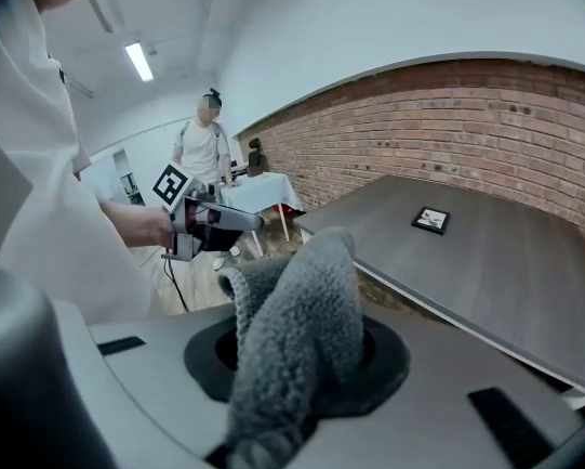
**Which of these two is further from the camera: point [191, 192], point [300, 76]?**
point [300, 76]

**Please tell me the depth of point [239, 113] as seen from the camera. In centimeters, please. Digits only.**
236

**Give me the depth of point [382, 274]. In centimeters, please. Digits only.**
39

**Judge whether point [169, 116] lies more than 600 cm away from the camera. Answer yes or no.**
No

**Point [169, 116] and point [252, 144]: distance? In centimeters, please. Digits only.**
211

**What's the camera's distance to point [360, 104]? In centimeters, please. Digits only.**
89

